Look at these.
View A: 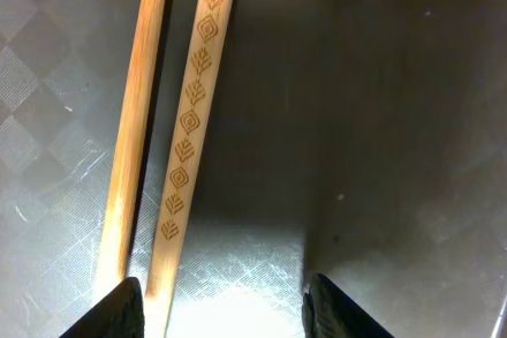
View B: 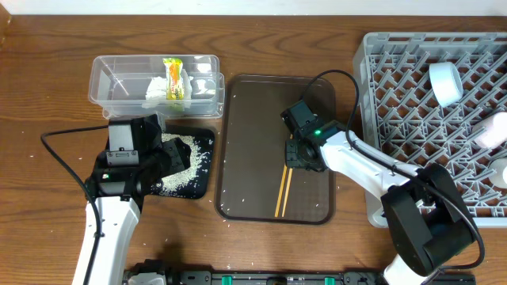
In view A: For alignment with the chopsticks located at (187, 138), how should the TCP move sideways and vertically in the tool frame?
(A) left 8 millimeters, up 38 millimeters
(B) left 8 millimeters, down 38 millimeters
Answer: (A) left 8 millimeters, up 38 millimeters
